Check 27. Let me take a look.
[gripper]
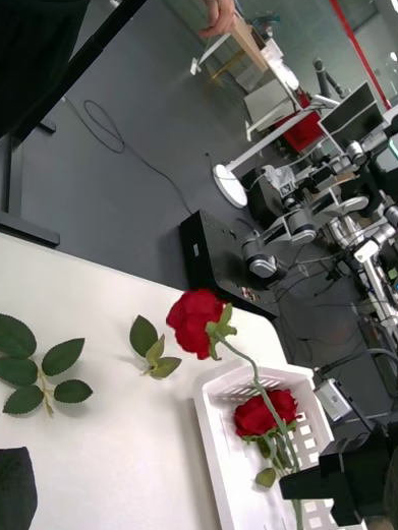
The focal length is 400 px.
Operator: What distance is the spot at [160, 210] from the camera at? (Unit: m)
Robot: 2.54 meters
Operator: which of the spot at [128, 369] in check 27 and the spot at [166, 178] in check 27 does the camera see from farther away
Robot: the spot at [166, 178] in check 27
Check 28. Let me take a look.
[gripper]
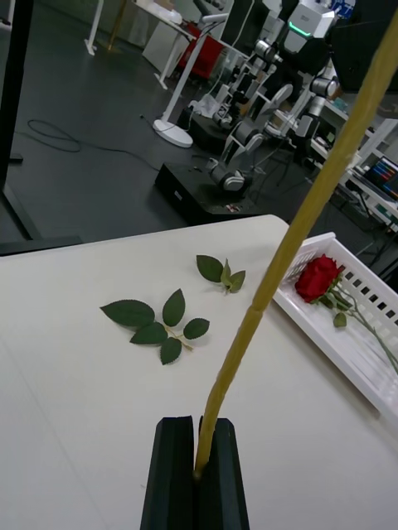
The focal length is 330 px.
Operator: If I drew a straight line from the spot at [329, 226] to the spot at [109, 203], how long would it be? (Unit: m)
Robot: 2.79 meters
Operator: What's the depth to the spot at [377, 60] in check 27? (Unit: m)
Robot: 5.67 meters
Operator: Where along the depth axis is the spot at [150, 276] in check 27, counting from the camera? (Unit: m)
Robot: 2.11 meters
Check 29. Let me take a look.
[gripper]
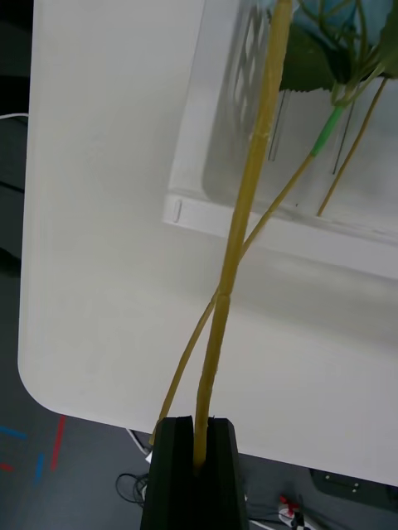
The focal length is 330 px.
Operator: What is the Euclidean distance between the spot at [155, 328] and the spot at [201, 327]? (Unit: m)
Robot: 0.05 meters
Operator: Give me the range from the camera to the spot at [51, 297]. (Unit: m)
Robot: 0.31 meters
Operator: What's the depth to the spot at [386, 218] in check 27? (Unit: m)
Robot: 2.01 meters
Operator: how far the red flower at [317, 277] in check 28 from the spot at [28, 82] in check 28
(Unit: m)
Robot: 3.12 meters
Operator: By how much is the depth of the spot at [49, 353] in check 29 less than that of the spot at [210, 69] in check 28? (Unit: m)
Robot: 5.40 meters
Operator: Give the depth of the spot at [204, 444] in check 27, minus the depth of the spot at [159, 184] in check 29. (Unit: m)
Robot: 0.33 meters
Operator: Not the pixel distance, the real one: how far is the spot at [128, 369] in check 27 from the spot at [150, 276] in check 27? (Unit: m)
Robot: 1.53 meters
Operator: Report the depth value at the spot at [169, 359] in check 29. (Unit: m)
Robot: 0.30 meters
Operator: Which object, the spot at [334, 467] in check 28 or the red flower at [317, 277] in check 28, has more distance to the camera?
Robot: the red flower at [317, 277] in check 28
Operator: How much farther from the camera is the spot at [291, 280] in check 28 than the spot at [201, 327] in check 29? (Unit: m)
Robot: 0.48 meters
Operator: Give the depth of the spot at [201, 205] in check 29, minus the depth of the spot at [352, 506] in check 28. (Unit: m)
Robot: -0.26 meters
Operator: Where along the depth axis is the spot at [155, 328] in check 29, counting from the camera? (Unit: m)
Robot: 0.30 meters
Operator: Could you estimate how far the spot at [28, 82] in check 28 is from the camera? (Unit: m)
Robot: 2.77 meters
